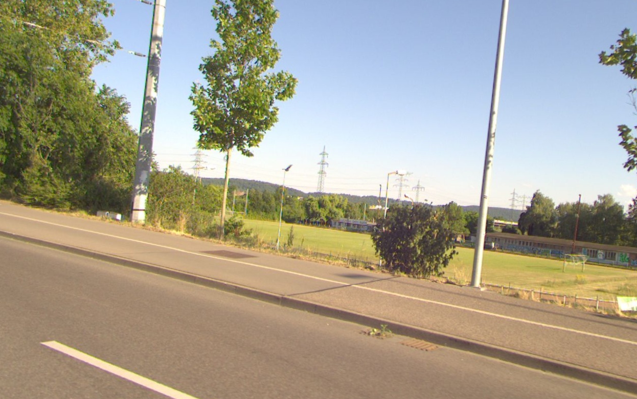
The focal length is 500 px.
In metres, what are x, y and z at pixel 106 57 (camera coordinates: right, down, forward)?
(-12.53, -8.17, 32.59)

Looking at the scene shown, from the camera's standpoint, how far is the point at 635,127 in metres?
11.0

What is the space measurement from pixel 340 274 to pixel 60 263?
5362mm

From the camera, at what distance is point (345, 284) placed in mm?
9974

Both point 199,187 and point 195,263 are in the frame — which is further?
point 199,187

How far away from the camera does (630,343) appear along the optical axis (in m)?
6.79

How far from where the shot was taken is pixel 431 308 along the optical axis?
838 cm

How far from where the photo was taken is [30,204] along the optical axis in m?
21.9

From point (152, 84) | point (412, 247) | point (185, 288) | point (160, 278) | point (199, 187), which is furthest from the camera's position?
point (199, 187)

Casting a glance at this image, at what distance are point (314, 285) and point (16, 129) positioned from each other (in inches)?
861

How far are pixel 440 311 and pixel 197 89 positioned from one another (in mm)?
10451

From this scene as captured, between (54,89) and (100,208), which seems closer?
(100,208)

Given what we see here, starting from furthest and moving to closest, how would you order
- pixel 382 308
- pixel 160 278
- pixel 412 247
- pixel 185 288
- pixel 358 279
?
pixel 412 247 → pixel 358 279 → pixel 160 278 → pixel 185 288 → pixel 382 308

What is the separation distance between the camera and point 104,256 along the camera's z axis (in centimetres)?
1101

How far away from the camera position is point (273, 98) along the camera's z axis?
1753 cm

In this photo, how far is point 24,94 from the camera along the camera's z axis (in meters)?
25.6

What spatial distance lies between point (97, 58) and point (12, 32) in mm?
4191

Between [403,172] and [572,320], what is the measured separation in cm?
1665

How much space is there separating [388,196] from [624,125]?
14.1 meters

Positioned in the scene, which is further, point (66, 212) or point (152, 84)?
point (66, 212)

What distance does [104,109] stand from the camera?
104ft

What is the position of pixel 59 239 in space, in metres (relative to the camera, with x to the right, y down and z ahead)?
(-6.11, 0.95, 12.94)

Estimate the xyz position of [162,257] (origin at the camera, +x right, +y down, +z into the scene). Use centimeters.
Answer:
(-335, 123, 1156)
